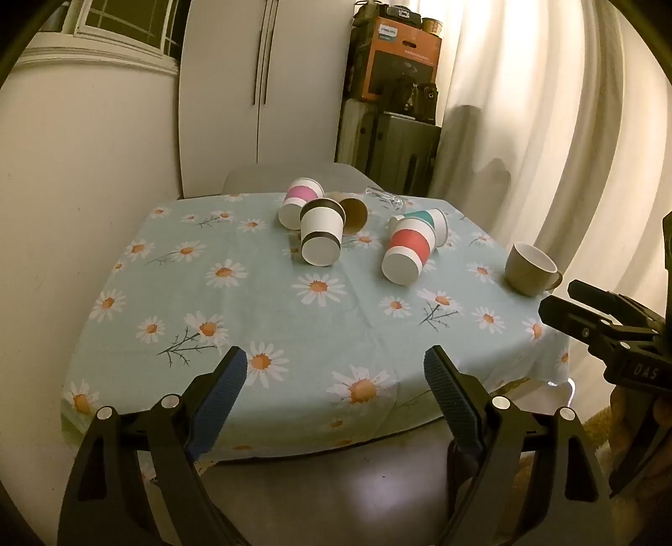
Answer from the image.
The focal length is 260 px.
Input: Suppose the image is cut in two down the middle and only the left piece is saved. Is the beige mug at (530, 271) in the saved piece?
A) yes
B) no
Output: B
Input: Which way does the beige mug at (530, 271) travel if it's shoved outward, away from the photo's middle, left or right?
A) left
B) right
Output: B
